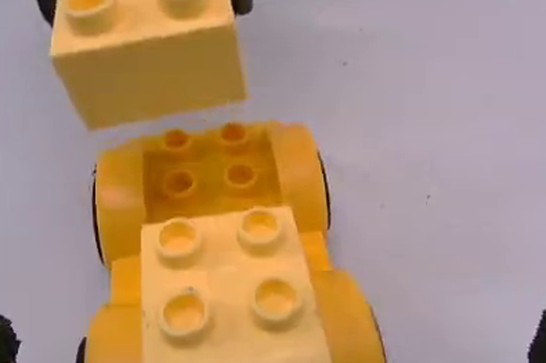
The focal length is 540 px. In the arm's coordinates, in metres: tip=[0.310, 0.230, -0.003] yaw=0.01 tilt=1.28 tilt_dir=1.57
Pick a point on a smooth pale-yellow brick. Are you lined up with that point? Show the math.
Smooth pale-yellow brick: pixel (163, 69)
Where the gripper would land, going straight down: (277, 342)
Gap right in the picture ≈ -0.021 m
Gap up in the picture ≈ 0.033 m
Picture right, in the arm's axes = (cos(yaw), sin(yaw)) = (cos(0.01), sin(0.01)) = (1.000, 0.010)
Picture up, in the arm's axes = (-sin(yaw), cos(yaw)) = (-0.010, 1.000)
Move = gap right · picture right + gap up · picture up = -0.021 · (1.000, 0.010) + 0.033 · (-0.010, 1.000) = (-0.021, 0.033) m
Goal = tip + move = (0.310, 0.230) + (-0.021, 0.033) = (0.289, 0.263) m
Length of the move = √((-0.021)² + 0.033²) = 0.039 m
Lined up (within 0.02 m)? 0.039 ≥ 0.02, so no
